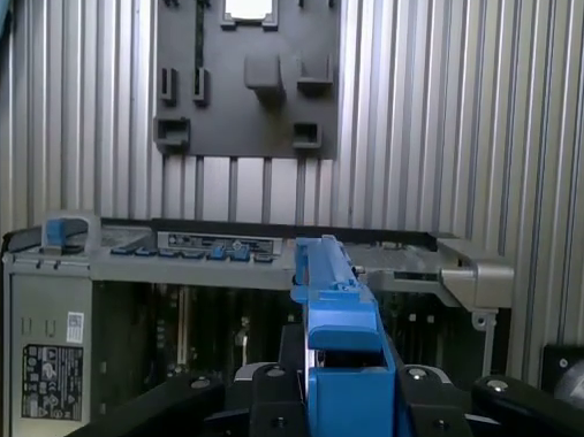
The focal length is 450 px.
From the camera, the spot at (70, 87) is more distant than the spot at (450, 395) by 41.1 cm.
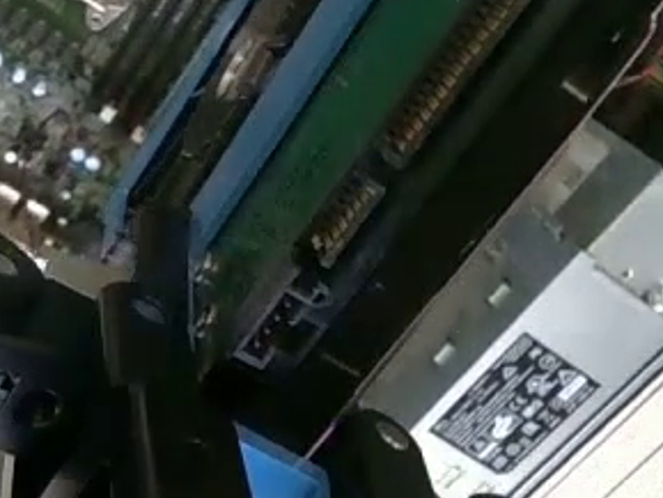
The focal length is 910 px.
From the camera, the spot at (423, 441) is more distant than the spot at (310, 343) by 30.6 cm.
